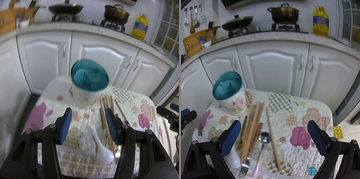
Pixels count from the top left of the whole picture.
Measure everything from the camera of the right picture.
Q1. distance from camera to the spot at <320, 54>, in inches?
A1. It's 15.9 in away.

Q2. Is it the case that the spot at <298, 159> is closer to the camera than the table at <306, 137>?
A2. Yes

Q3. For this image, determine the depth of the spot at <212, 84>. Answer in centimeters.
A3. Roughly 78.2 cm from the viewpoint.

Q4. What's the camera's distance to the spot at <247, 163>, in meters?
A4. 0.176 m from the camera.

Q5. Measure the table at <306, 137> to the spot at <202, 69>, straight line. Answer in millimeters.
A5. It comes to 954 mm.

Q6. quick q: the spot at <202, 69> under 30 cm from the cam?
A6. No

